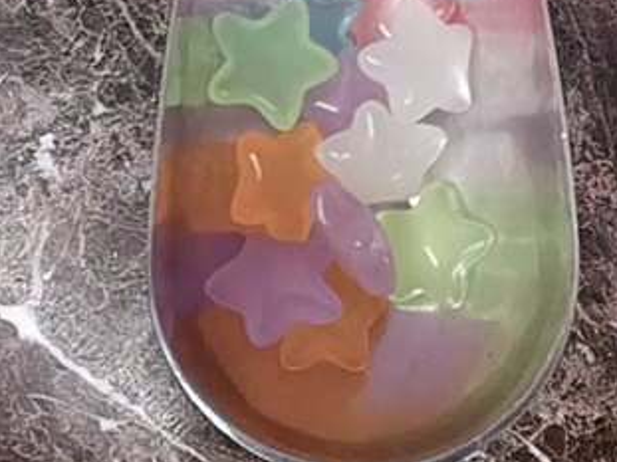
The z-distance from the camera to point (6, 234) is 260 mm.
From the lens, point (415, 64) is about 102 mm away.
Of point (562, 427) and point (258, 74), the lower depth value goes to point (258, 74).
distance from point (26, 377) to point (199, 328) is roughly 209 mm
Along the optical axis, point (26, 377) is offset behind point (211, 205) by 170 mm.
The estimated depth of point (199, 328) from the camera is 99 mm.
